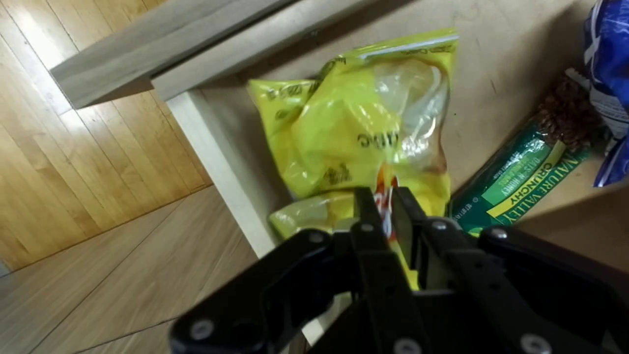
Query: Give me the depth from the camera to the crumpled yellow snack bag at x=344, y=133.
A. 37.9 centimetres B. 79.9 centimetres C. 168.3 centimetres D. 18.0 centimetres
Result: D
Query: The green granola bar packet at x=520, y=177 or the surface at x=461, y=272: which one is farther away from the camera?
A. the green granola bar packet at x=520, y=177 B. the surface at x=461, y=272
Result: A
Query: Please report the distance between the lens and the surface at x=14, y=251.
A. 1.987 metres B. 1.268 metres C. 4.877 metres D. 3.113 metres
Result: B
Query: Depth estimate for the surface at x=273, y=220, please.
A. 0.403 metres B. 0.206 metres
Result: B
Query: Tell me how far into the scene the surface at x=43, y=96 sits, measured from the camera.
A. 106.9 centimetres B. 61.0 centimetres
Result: A
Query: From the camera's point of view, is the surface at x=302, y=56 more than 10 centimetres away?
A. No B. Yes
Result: B
